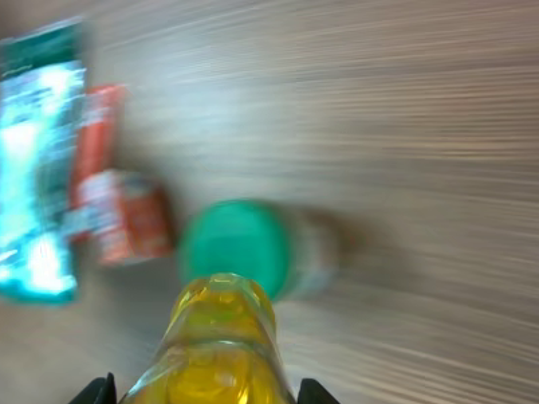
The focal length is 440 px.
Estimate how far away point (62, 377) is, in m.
0.47
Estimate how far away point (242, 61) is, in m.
0.34
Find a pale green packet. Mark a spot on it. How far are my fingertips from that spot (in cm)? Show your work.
Where the fingertips would meet: pixel (205, 400), depth ≈ 9.5 cm
Pale green packet: pixel (30, 128), depth ≈ 44.7 cm
Forward = object depth - fingertip depth = 44.7 - 9.5 = 35.2 cm
Right of the fingertips ≈ -18.1 cm
Down from the fingertips ≈ -15.0 cm
Straight-line distance = √(forward² + right² + down²) = √(35.2² + (-18.1)² + (-15.0)²) = 42.3 cm
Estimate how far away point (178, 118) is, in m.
0.37
